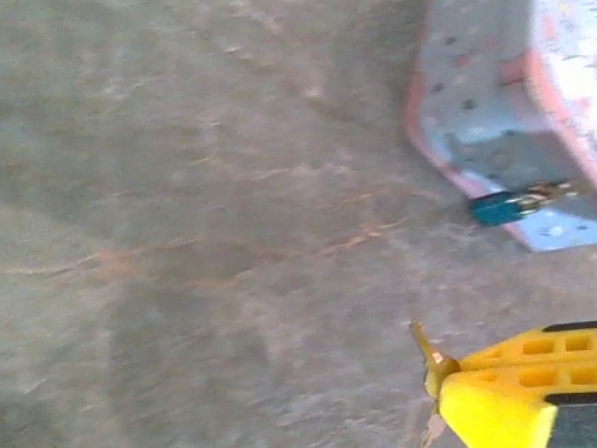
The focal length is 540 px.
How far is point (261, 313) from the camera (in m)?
0.212
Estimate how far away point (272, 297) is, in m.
0.217
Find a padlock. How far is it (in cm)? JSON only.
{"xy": [512, 207], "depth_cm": 32.7}
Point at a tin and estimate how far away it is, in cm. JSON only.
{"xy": [523, 95], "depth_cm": 24.7}
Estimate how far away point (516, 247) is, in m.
0.380
